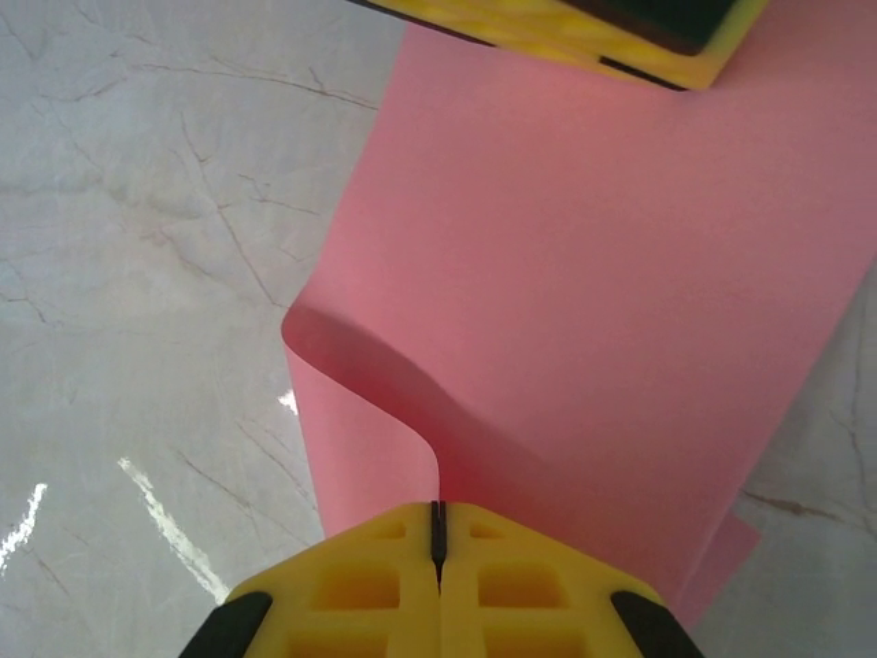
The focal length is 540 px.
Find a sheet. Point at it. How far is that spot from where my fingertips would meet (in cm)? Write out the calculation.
Where the fingertips would meet: at (440, 534), depth ≈ 9.3 cm
Sheet: at (617, 274), depth ≈ 9.9 cm
Forward = object depth − fingertip depth = 9.9 − 9.3 = 0.6 cm
Right of the fingertips ≈ 3.2 cm
Down from the fingertips ≈ -4.5 cm
Distance = √(forward² + right² + down²) = √(0.6² + 3.2² + (-4.5)²) = 5.6 cm
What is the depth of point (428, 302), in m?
0.114
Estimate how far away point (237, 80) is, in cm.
13.7
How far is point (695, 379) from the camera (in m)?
0.093
